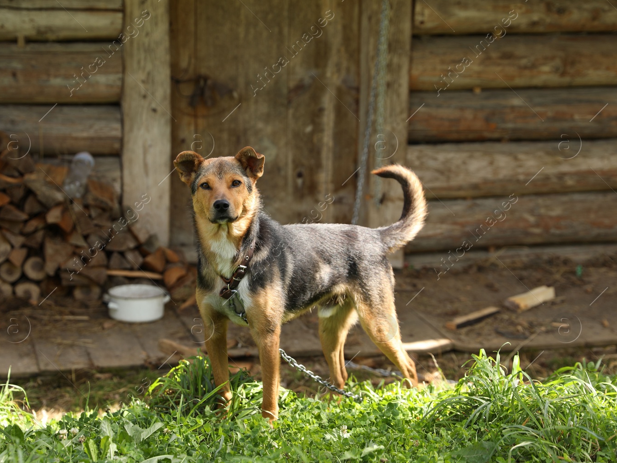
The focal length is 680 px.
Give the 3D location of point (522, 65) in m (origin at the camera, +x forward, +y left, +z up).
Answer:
(6.95, -2.17, 1.68)

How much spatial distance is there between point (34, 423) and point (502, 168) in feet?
17.3

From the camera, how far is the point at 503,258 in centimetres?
740

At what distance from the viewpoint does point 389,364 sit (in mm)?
5419

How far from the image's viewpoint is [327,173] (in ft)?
23.7

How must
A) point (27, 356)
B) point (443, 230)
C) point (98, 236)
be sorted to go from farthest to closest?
1. point (443, 230)
2. point (98, 236)
3. point (27, 356)

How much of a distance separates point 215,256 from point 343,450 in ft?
3.78

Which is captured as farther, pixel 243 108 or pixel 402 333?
pixel 243 108

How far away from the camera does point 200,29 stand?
6600 millimetres

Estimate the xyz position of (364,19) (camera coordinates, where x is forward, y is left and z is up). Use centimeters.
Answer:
(673, -56, 210)

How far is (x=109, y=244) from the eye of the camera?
20.3 feet

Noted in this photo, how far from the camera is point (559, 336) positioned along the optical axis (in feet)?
18.8

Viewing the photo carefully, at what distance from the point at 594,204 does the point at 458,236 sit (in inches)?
62.6

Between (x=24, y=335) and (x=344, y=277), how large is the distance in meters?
2.95

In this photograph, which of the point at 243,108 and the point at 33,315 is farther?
the point at 243,108

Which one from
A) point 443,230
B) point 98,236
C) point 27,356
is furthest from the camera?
point 443,230

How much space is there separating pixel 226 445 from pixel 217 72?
4.36 m

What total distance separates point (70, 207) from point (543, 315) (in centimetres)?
434

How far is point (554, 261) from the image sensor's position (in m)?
7.47

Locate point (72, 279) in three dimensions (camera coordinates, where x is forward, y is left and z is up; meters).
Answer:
(5.95, 2.10, -0.43)

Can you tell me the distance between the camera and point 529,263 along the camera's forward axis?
24.3 feet

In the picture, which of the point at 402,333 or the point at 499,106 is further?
the point at 499,106

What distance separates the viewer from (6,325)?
5490 mm
